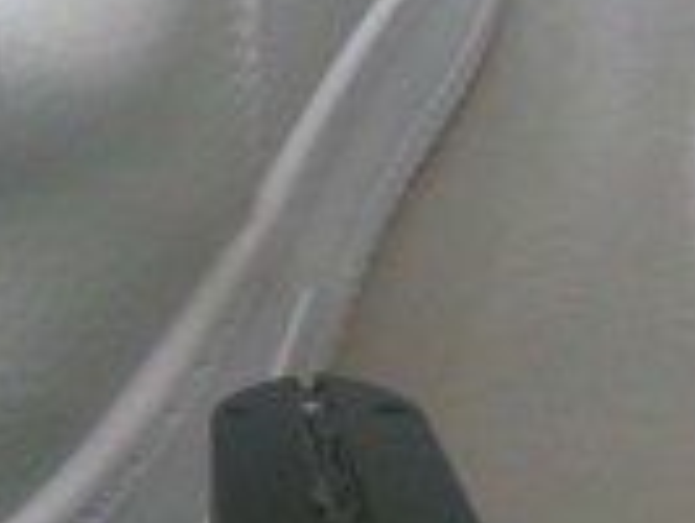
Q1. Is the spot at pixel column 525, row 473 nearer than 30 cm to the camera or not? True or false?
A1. True.

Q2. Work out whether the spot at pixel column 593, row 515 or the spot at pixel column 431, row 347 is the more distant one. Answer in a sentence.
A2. Between the spot at pixel column 593, row 515 and the spot at pixel column 431, row 347, the one lying at greater depth is the spot at pixel column 431, row 347.

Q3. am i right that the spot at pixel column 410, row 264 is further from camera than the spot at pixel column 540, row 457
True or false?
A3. True.

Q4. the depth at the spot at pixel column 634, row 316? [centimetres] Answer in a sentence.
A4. In this image, the depth of the spot at pixel column 634, row 316 is roughly 17.1 cm.

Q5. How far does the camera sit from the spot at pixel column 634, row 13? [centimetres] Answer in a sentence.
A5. Measured from the camera, the spot at pixel column 634, row 13 is 23.0 cm away.

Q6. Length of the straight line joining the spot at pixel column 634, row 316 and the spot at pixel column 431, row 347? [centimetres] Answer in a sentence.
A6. The real-world distance between the spot at pixel column 634, row 316 and the spot at pixel column 431, row 347 is approximately 3.0 cm.

